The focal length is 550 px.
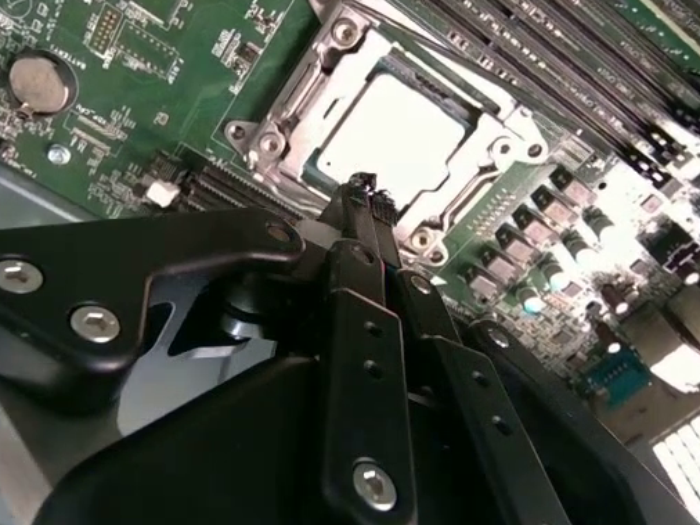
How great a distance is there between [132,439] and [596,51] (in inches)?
7.26

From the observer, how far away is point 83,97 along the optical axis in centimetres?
18.9

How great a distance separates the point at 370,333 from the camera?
93 millimetres

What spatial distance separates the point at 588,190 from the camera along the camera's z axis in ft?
0.679

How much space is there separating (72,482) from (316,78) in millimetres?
153

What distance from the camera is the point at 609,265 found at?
0.764 ft

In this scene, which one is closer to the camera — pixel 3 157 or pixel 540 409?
pixel 540 409

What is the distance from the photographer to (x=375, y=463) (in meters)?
0.067

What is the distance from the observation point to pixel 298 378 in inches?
3.34

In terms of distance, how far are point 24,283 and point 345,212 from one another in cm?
9.1

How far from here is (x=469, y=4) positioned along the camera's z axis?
6.85 inches

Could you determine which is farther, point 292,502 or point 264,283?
point 264,283

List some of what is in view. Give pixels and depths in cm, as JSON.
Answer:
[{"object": "cpu cover", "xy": [293, 93], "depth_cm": 18.4}]

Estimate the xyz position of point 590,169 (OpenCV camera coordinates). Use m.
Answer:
(0.090, -0.035, 0.209)

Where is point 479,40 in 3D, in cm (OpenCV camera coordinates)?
(4.2, -7.3, 17.9)

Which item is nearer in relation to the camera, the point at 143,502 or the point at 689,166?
the point at 143,502

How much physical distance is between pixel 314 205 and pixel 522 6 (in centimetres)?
9.8

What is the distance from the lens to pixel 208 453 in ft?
0.217
